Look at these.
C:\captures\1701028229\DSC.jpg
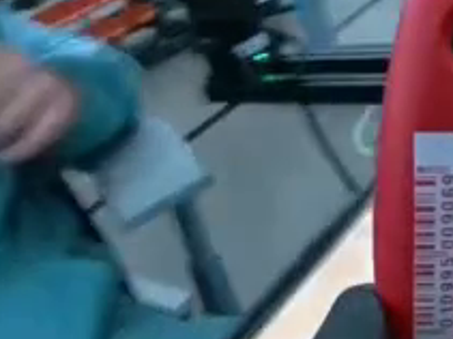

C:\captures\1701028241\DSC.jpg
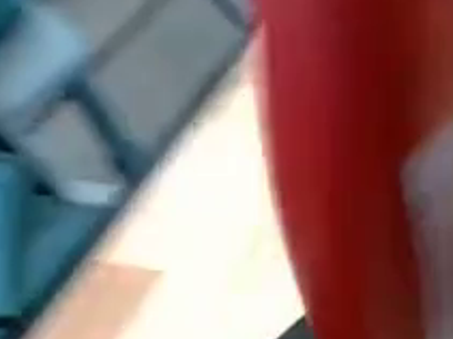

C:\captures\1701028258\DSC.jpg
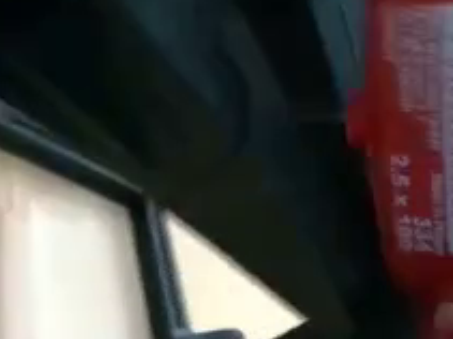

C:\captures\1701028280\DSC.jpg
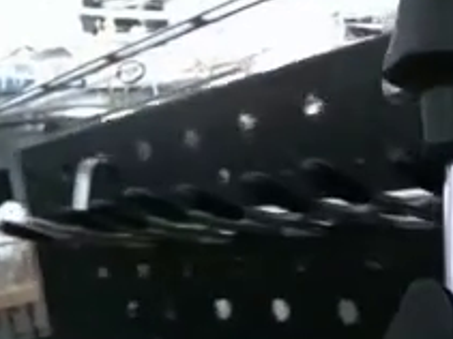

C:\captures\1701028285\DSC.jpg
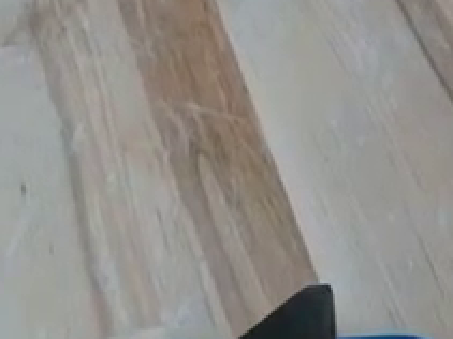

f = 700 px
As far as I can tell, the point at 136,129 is 23.4 cm from the camera.
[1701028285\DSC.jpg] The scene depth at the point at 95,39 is 25.9 cm.
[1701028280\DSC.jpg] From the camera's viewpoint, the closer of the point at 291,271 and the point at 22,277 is the point at 291,271.
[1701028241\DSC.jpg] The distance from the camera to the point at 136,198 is 37.5 cm.
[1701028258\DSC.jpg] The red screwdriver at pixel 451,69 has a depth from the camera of 8.4 cm.
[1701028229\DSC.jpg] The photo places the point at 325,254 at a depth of 41.8 cm.
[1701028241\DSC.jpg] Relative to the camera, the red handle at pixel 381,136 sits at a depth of 5.9 cm.
